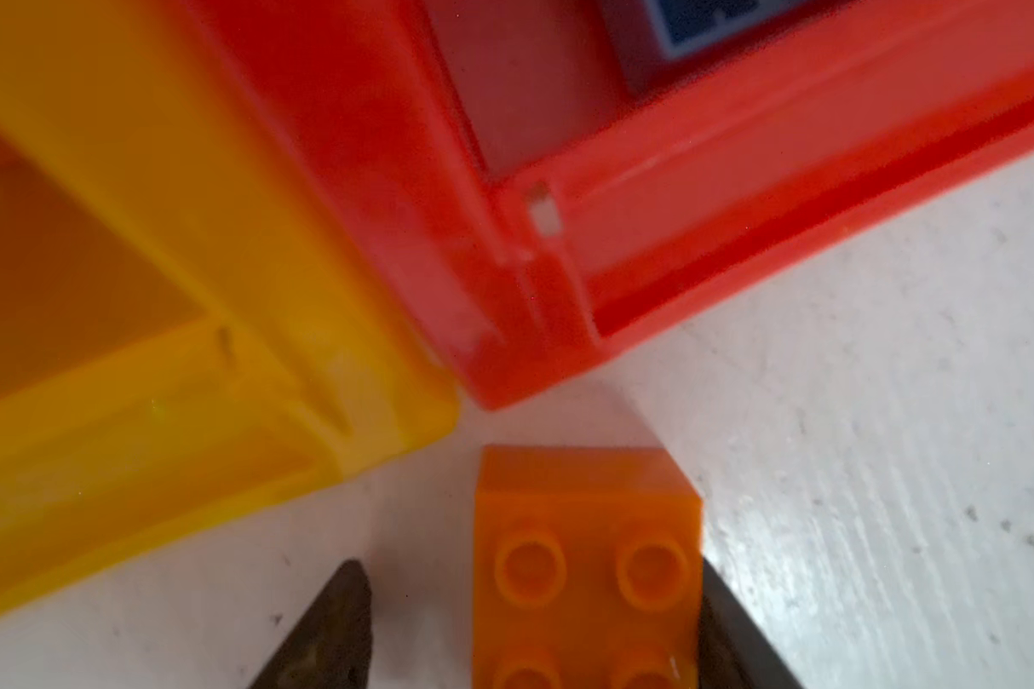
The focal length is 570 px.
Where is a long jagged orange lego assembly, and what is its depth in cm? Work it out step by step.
Location: (583, 519)
Opposite edges: (474, 620), (697, 622)
Span in pixels = √((697 - 474)² + (622 - 620)²) = 223 px
True span ≈ 3.0 cm
Depth = focal length · true span / span in pixels = 570 · 3.0 / 223 = 7.7 cm
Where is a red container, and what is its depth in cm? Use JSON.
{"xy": [839, 111], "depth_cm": 5.4}
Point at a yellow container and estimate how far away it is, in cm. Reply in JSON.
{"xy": [192, 366], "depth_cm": 5.2}
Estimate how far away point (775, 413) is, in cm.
9.8
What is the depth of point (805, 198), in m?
0.062
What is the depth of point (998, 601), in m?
0.099
